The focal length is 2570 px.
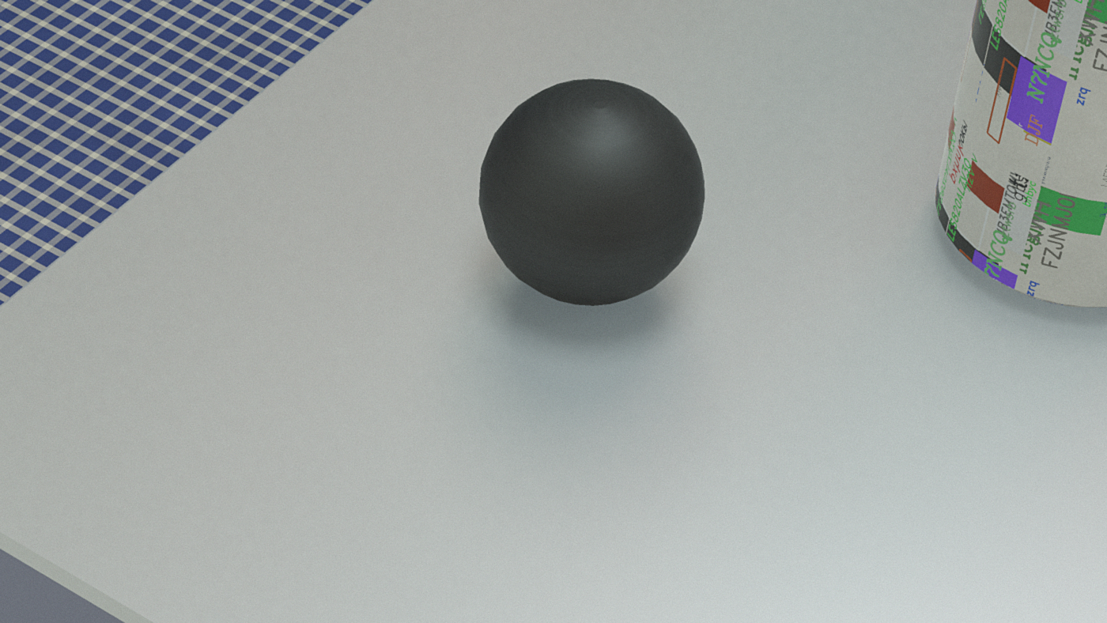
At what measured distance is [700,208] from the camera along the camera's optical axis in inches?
21.12

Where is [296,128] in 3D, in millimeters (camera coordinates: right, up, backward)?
(-59, 42, -589)

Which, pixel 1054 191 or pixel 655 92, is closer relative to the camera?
pixel 1054 191

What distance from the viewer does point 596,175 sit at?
0.519 meters

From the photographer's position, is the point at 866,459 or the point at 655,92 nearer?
the point at 866,459

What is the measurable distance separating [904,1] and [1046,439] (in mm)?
148

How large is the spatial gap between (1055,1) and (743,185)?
0.101 m

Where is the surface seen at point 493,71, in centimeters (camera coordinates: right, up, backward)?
(-1.4, 5.7, -60.8)

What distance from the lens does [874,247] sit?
571 millimetres

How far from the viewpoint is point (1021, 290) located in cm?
55.5

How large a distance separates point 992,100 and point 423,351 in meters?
0.130

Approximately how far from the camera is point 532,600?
0.493 m

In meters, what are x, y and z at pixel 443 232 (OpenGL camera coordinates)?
(-0.024, 0.018, -0.567)

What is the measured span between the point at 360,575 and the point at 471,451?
39mm

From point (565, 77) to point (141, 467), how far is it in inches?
6.09

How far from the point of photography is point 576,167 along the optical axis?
51.9 centimetres

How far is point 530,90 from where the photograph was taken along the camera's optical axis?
603 millimetres

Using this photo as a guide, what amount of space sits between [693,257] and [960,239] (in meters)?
0.058

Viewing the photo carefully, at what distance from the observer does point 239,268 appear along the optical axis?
0.554 m

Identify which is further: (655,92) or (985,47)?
(655,92)

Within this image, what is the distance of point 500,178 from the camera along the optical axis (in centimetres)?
52.9
